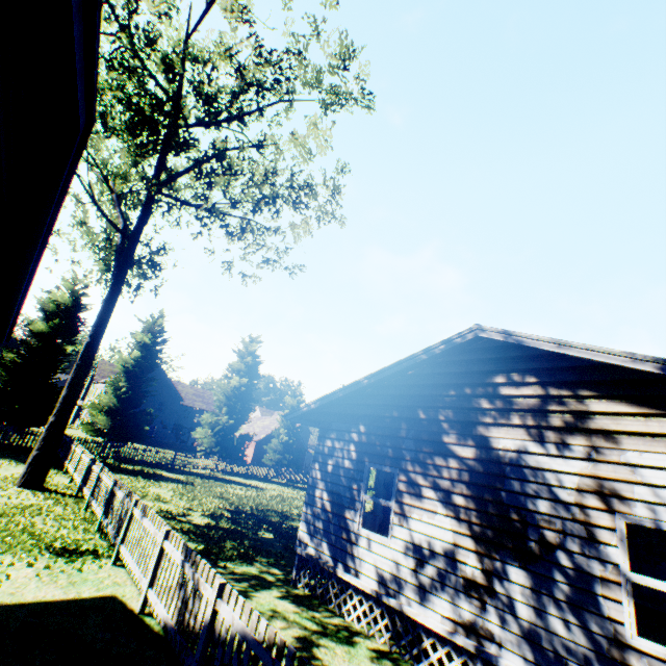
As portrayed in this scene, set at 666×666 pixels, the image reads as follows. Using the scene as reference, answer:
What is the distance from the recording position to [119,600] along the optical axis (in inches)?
252

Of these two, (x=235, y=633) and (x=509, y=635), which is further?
(x=509, y=635)

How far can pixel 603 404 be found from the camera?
18.5ft

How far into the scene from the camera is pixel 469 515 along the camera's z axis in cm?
645

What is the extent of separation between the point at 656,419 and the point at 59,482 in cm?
2032

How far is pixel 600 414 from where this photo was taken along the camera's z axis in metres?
5.61

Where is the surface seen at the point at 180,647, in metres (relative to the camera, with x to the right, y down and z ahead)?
(-2.26, 4.66, 4.93)

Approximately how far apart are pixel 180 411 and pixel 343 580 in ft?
201

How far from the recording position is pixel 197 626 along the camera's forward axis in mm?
4902

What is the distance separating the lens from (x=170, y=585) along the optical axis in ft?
19.2

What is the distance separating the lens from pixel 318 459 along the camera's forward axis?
32.4 feet

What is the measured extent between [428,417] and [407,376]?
1266 millimetres

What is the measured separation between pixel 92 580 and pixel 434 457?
7714mm

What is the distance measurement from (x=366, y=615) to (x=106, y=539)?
736cm

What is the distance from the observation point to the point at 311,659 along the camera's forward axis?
584cm

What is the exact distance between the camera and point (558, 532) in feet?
17.8

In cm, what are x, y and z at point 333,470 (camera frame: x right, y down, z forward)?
(1, 386, 933)

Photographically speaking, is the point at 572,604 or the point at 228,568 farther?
the point at 228,568

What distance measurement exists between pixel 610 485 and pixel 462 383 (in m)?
3.01

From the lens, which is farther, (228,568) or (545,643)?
(228,568)

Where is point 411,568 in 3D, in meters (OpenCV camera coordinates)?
(1.62, 4.85, 6.85)

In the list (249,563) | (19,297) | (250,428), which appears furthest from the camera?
(250,428)

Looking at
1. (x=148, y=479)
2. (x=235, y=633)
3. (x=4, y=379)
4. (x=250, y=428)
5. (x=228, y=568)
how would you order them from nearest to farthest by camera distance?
(x=235, y=633)
(x=228, y=568)
(x=148, y=479)
(x=4, y=379)
(x=250, y=428)
